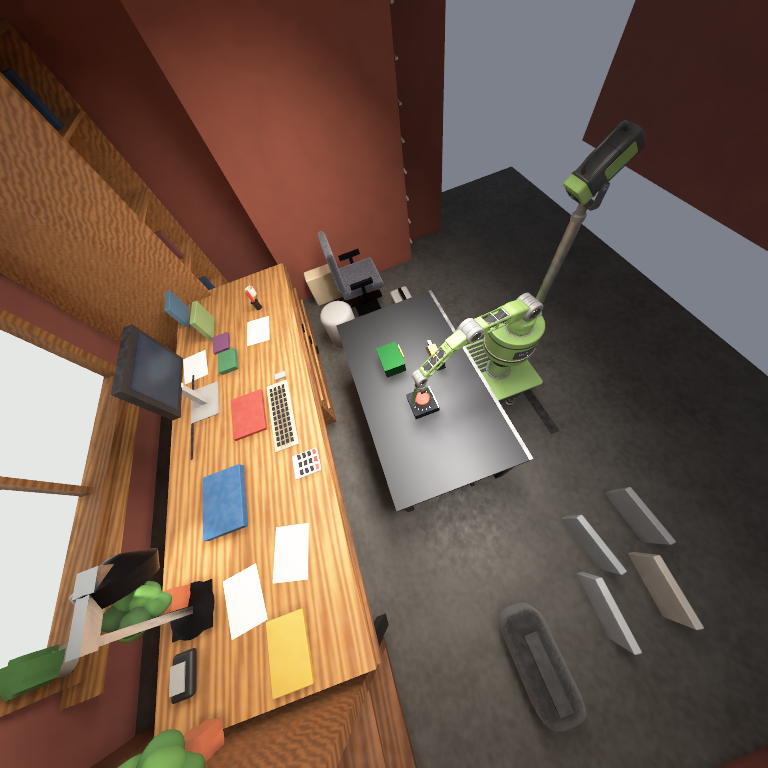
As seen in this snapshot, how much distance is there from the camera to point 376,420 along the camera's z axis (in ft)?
6.571

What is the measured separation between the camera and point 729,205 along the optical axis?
10.342 feet

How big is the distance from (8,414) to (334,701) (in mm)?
2918

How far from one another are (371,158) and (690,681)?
4.626 m

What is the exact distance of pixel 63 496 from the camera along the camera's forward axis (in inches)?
85.16

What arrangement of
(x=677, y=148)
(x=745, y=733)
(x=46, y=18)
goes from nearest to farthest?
(x=745, y=733) → (x=46, y=18) → (x=677, y=148)

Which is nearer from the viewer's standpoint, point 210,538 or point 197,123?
point 210,538

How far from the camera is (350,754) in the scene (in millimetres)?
1381

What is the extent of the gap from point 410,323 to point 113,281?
109.26 inches

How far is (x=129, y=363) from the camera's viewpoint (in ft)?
5.616

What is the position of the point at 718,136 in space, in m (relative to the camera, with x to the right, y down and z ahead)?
(3.673, -2.718, 3.042)

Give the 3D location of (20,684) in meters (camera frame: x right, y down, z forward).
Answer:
(-1.979, 1.636, 1.508)

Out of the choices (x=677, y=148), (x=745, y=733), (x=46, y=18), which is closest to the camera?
(x=745, y=733)

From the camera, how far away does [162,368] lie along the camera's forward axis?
6.408ft

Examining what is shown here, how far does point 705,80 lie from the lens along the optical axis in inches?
117.52

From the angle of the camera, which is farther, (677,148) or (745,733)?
(677,148)

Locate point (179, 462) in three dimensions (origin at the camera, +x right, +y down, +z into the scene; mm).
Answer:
(-1571, 603, 2127)

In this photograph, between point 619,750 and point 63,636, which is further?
point 63,636

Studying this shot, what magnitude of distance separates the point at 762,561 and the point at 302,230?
470.1 cm

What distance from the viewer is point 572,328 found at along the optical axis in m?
2.958

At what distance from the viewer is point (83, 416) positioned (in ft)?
8.251

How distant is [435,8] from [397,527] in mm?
4340

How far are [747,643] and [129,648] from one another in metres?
4.346
